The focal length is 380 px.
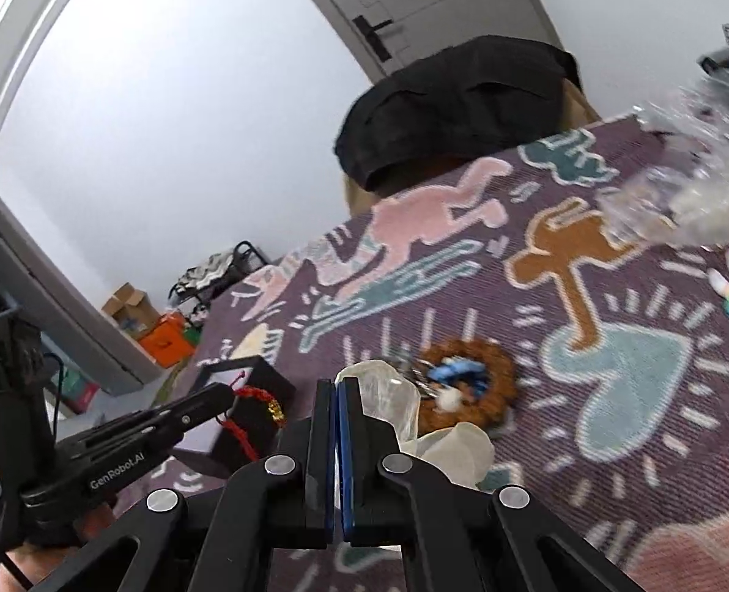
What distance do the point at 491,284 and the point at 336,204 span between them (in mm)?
1644

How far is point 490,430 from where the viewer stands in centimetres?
23.9

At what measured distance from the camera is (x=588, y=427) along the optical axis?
197mm

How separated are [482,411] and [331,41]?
167.8 centimetres

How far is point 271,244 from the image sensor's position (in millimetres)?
2070

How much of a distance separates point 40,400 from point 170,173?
203.1cm

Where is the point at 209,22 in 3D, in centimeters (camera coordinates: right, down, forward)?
(-69.5, -129.0, 131.5)

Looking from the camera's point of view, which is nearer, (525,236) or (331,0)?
(525,236)

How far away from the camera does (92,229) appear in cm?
206.0

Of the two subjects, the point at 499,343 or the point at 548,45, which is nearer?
the point at 499,343

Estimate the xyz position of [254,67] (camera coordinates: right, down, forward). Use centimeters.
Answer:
(-49.3, -106.8, 146.9)

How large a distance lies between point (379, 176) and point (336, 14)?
116.3cm

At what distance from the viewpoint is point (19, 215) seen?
5.958 ft

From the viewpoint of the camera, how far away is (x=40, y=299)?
2.114 metres

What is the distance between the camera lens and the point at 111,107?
1.549 m

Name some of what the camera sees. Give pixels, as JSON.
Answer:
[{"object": "red cord bracelet", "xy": [259, 408]}]

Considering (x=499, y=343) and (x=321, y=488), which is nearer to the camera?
(x=321, y=488)

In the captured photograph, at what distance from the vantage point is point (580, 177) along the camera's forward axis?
378 millimetres
